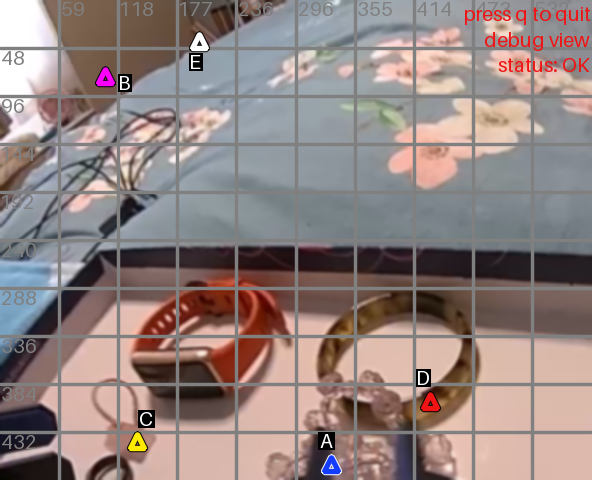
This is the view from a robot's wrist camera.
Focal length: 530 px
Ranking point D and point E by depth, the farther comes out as point E.
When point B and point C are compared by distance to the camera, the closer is point C.
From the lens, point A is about 0.100 m away.
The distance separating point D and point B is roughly 2.589 m.
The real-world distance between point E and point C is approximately 2.938 m.
